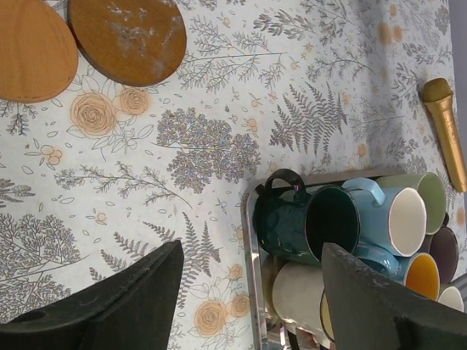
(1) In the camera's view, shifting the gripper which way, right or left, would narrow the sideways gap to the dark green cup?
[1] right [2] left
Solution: [1]
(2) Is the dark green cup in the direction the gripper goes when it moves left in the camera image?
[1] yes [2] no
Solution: [2]
